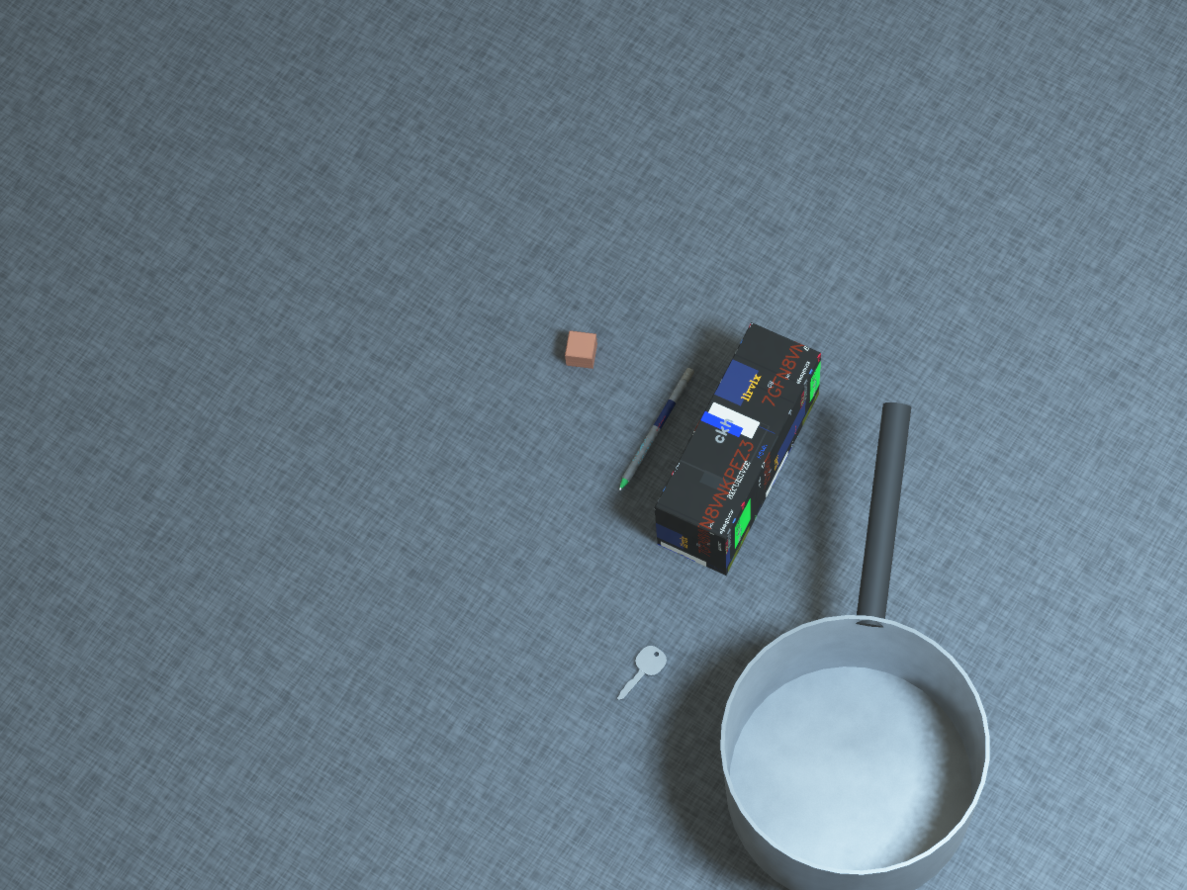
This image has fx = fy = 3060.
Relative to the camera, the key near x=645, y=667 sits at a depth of 2.42 m.
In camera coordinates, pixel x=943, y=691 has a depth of 2.37 m.
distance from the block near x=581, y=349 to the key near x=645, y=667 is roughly 0.27 m
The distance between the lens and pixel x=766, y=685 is 2.38 m.
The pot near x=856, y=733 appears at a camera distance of 2.40 m.
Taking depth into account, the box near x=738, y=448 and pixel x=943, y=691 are 0.25 m apart.
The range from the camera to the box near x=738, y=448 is 2.40 m.
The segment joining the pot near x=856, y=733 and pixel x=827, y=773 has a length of 0.04 m.
